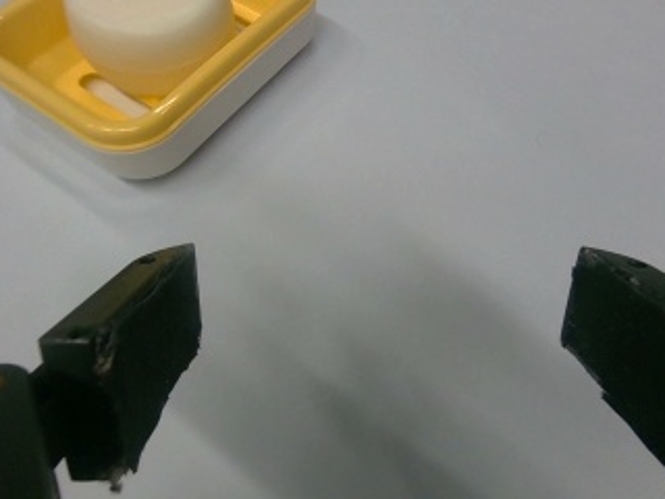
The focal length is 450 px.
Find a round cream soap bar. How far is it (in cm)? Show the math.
Pixel: (144, 40)
Edges: (77, 47), (221, 47)
Apparent size = 221 - 77 = 144 px
Real size ≈ 5.6 cm
Depth = focal length · real size / apparent size = 450 · 5.6 / 144 = 17.5 cm
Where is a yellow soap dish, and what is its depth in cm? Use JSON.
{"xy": [142, 134], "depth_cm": 16.4}
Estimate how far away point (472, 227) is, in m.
0.195
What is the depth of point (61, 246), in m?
0.178
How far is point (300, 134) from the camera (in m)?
0.211
